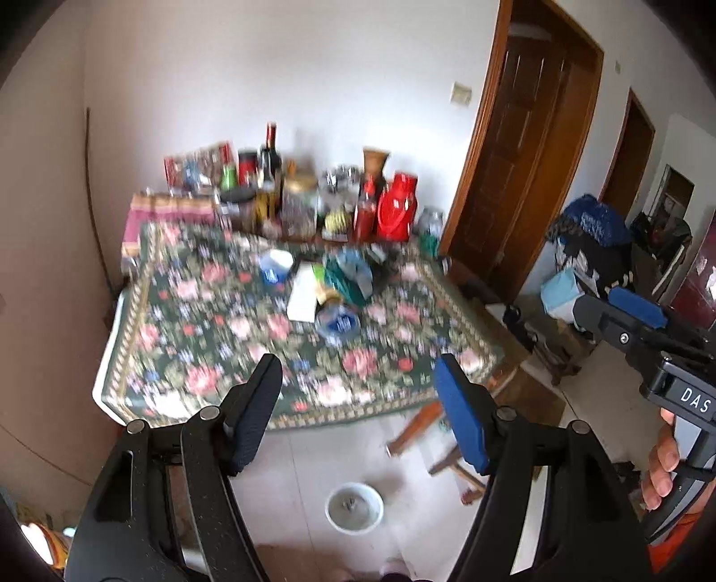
Question: What distance separates pixel (537,421) from the camera? Answer in mm.
Answer: 666 mm

Question: Which is nearer to the camera, would you say: pixel (463,247) or pixel (182,130)?
Answer: pixel (182,130)

Question: pixel (226,191) vs pixel (338,359), which is further away
Answer: pixel (226,191)

Question: Could you estimate how far pixel (260,224) is from the camera? Answer in mm.
Answer: 691 mm

Question: Checking: how far is pixel (517,297) from my camera right now? Answer in mm.
Answer: 1840 mm

